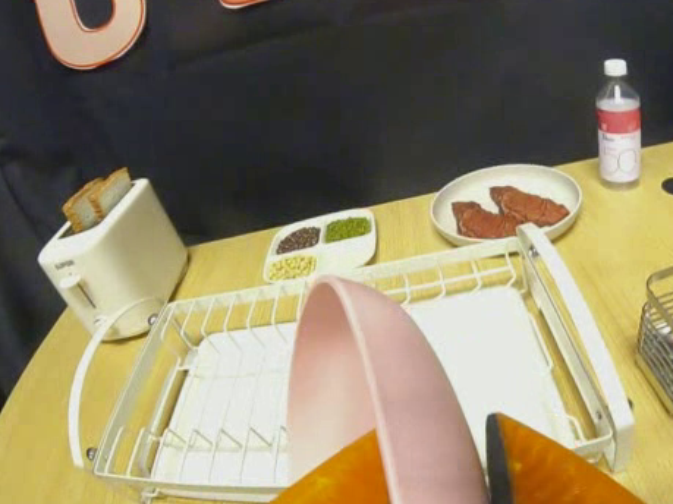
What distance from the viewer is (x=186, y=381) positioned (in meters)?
0.482

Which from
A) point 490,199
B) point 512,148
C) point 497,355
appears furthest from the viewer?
point 512,148

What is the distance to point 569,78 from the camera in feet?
2.051

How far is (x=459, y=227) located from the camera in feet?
1.928

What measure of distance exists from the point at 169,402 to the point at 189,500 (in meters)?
0.146

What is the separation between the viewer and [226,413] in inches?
16.86

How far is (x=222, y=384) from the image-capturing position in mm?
465

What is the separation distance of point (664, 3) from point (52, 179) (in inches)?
46.97

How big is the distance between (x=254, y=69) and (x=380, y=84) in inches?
7.88

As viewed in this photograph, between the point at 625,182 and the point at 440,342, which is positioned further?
the point at 625,182

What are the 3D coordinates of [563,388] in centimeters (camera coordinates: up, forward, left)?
(-12.6, 32.7, -16.9)

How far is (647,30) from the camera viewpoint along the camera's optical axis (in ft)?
1.814

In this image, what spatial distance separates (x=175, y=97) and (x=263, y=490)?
0.688 metres

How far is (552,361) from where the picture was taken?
0.353m

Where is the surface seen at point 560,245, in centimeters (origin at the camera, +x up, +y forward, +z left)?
(0.6, 50.5, -25.3)

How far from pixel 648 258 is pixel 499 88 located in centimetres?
38.4

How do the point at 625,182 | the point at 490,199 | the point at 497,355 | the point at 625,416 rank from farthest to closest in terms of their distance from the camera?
the point at 490,199 → the point at 625,182 → the point at 497,355 → the point at 625,416

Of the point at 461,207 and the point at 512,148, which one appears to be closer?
the point at 461,207

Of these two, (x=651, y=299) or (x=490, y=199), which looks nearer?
(x=651, y=299)

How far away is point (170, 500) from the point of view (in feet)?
1.132

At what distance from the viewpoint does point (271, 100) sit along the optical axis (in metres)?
0.719

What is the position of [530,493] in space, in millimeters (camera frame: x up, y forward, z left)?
(-64, 89, -40)

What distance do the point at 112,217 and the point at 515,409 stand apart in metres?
0.497
